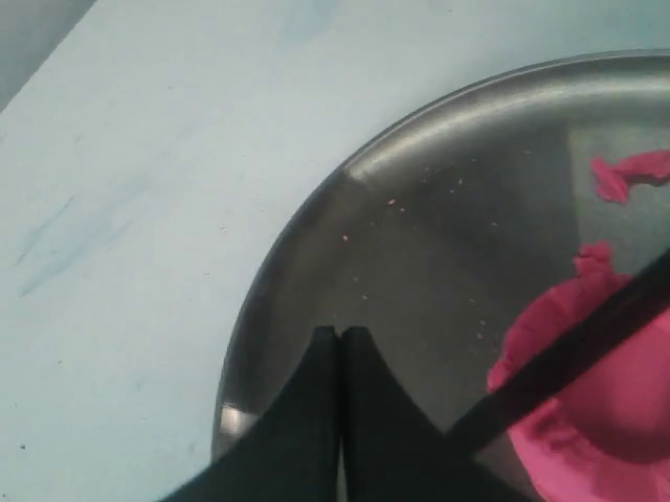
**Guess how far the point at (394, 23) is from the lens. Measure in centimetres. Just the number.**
31.4

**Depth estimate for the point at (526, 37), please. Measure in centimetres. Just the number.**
26.2

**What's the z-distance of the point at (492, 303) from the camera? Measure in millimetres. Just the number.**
187

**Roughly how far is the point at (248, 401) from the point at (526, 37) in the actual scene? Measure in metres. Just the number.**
0.217

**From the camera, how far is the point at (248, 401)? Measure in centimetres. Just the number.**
19.5

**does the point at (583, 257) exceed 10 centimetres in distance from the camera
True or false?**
True.

